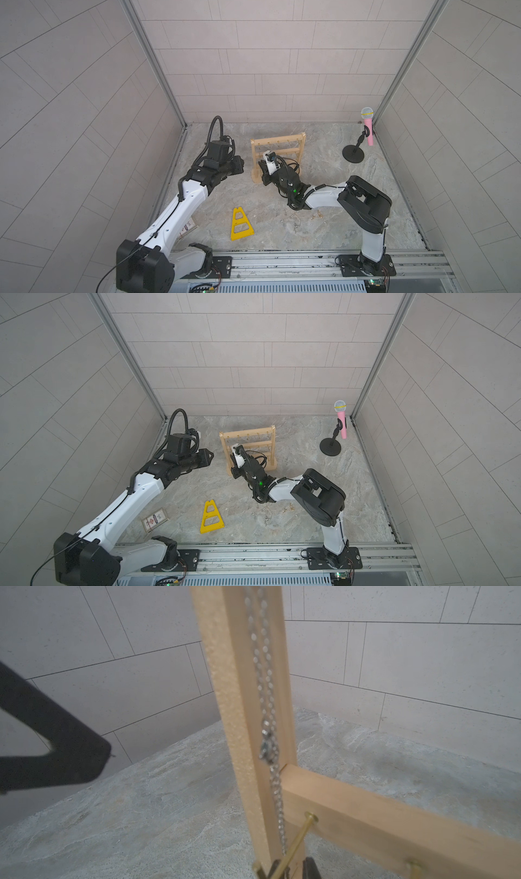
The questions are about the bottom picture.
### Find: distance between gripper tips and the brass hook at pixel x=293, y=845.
It's 1.5cm.

